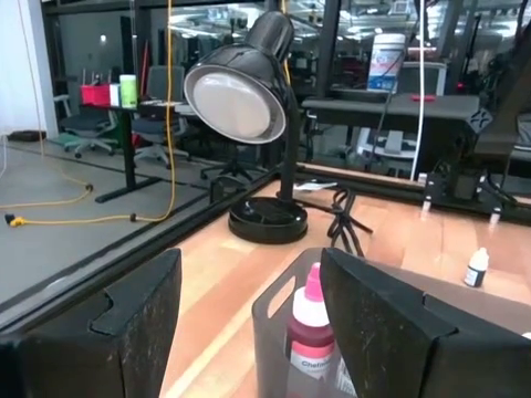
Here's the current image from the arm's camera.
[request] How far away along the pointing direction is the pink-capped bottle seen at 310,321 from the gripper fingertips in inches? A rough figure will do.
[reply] 4 inches
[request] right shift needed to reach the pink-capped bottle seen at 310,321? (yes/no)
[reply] yes
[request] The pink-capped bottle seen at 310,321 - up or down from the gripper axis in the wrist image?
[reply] down
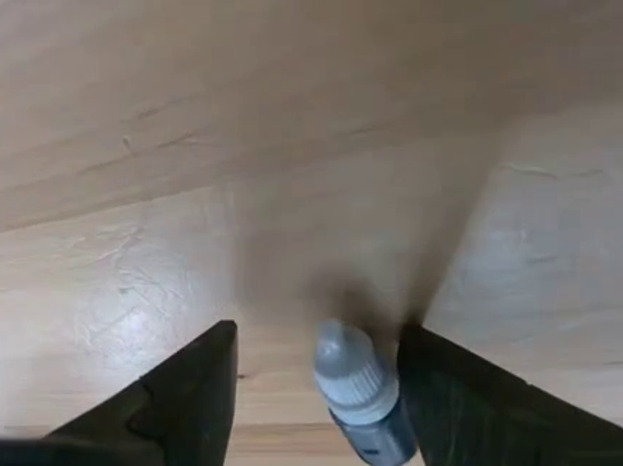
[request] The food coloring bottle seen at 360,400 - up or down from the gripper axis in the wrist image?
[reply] down
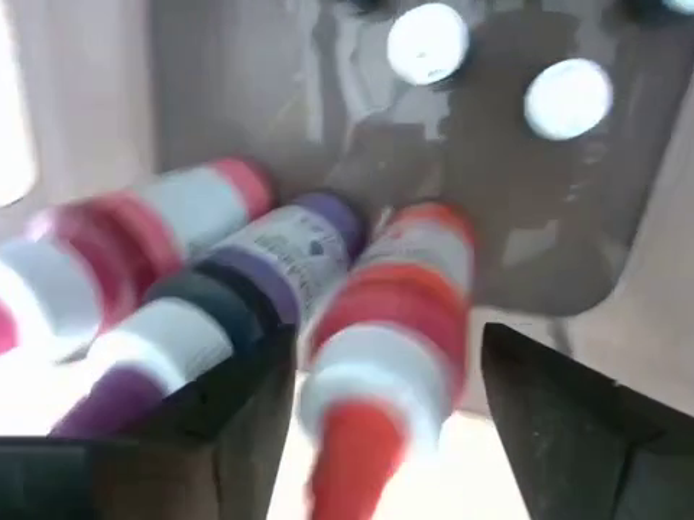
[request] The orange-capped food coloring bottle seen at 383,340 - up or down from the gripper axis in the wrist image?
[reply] up
